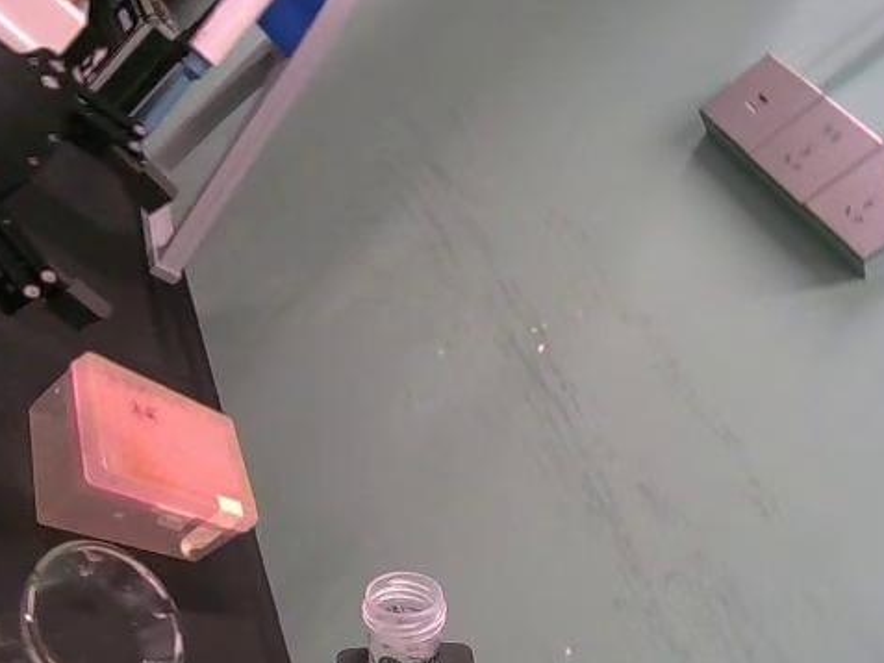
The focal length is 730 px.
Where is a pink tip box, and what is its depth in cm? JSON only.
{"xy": [138, 467], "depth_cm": 37.6}
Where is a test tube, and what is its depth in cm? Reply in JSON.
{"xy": [404, 608], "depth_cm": 14.9}
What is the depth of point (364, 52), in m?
1.170
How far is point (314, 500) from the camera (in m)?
0.948
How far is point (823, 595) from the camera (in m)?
0.608
